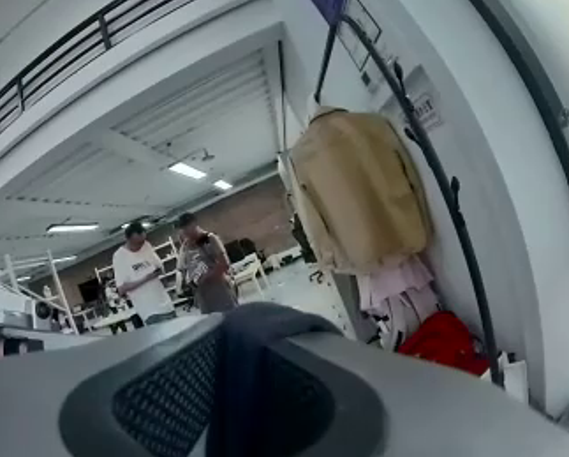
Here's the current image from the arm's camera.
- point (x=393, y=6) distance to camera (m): 0.829
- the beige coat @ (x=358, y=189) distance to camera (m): 1.371
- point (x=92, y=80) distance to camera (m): 2.016
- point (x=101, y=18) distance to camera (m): 2.294
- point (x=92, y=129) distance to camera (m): 2.300
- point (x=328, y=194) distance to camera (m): 1.427
